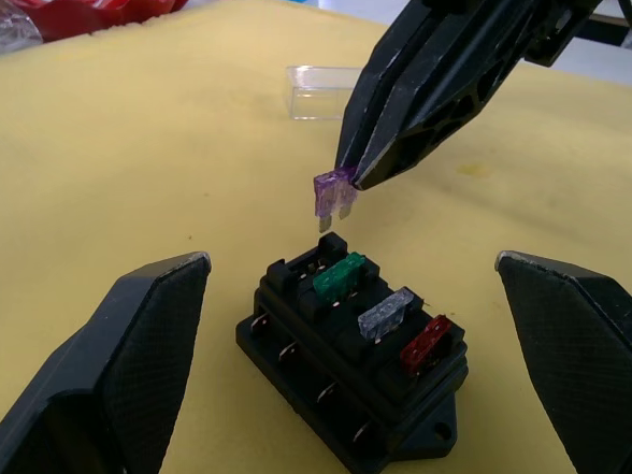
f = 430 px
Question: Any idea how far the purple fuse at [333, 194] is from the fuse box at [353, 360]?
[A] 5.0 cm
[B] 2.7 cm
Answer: [A] 5.0 cm

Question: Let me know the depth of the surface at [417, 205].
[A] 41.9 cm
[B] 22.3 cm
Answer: [B] 22.3 cm

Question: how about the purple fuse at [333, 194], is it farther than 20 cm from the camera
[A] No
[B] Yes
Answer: [A] No

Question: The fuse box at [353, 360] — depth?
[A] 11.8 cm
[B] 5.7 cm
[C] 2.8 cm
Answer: [A] 11.8 cm

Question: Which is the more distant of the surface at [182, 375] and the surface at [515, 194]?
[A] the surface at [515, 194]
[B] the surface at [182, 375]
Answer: [A] the surface at [515, 194]

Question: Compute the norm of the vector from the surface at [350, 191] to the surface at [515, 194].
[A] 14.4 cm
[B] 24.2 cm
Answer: [A] 14.4 cm

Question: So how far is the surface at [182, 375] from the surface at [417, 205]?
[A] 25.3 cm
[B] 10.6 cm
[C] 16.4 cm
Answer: [C] 16.4 cm

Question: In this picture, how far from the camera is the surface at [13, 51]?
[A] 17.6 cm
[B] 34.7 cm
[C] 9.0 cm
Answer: [B] 34.7 cm

